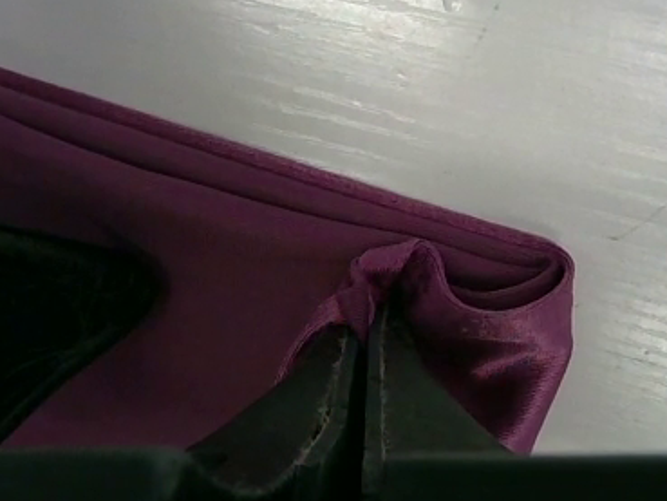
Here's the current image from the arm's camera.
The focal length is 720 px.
The picture puts the napkin located at (230,228) at a depth of 155 mm.
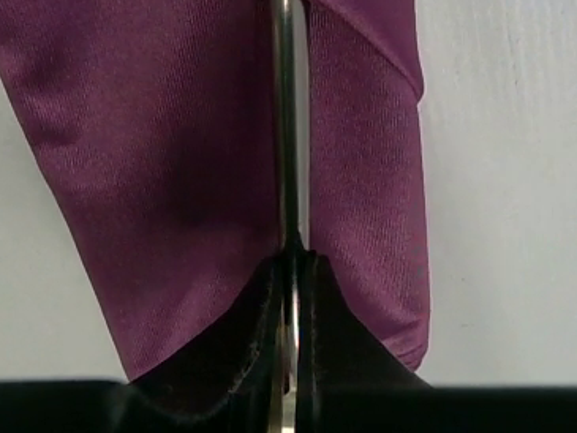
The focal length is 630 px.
The picture puts the point at (437,348) at a depth of 210 mm.
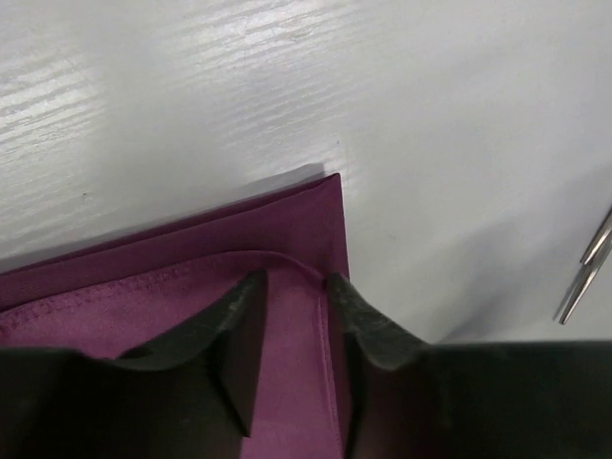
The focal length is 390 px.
The picture puts the stitched hem located at (288,261) at a depth of 176 mm.
